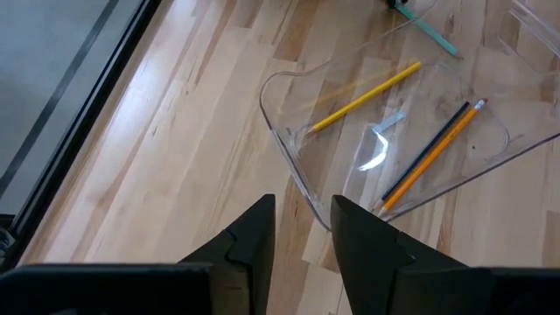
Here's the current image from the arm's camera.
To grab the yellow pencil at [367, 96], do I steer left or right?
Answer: right
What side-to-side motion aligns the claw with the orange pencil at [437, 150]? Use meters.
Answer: right 0.172 meters
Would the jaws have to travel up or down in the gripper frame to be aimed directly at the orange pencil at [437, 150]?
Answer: down
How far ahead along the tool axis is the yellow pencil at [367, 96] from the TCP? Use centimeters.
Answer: 27.5 centimeters
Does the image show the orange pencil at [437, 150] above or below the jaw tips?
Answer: above
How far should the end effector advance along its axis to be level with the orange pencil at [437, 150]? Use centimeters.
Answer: 22.0 centimeters
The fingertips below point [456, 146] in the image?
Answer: yes
